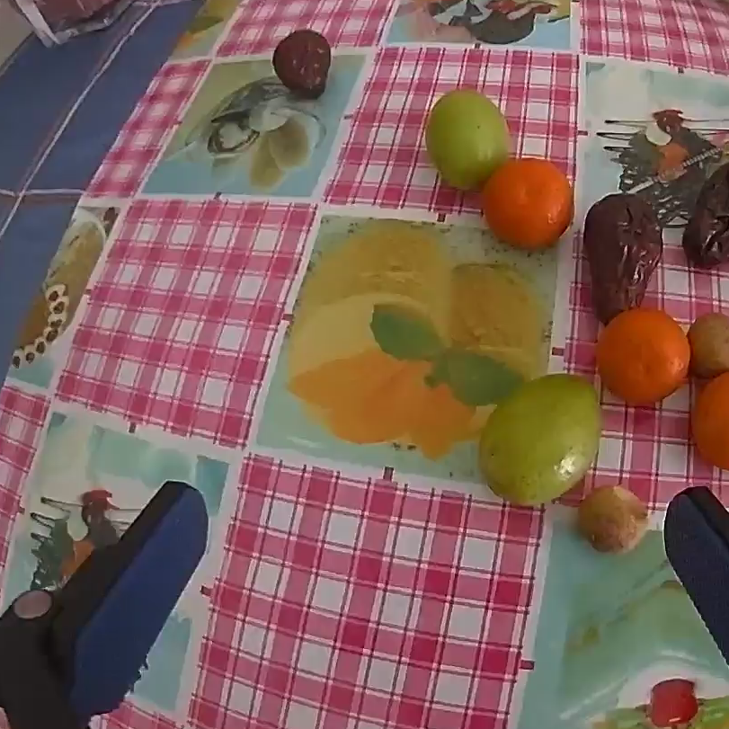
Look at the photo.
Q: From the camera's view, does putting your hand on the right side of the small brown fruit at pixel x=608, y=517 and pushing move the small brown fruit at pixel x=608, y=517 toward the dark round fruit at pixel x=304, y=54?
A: yes
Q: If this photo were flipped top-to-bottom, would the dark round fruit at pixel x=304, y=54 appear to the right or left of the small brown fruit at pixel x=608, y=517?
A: left
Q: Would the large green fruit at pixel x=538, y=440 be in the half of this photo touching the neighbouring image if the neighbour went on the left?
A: no
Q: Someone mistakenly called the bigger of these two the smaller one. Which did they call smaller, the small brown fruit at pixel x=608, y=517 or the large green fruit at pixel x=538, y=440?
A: the large green fruit
